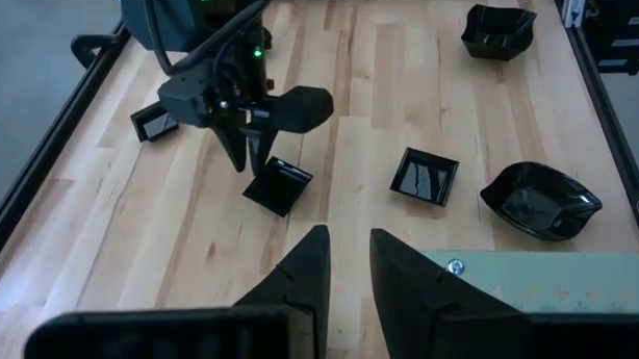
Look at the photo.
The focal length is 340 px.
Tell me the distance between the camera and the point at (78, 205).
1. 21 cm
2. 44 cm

2

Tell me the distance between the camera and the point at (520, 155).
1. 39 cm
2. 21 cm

1

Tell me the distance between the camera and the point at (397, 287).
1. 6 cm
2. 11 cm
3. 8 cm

3

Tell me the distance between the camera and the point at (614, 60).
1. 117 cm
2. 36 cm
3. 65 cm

3

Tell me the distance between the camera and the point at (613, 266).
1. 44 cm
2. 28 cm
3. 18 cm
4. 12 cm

3

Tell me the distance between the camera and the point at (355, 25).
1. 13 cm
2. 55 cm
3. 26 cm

2

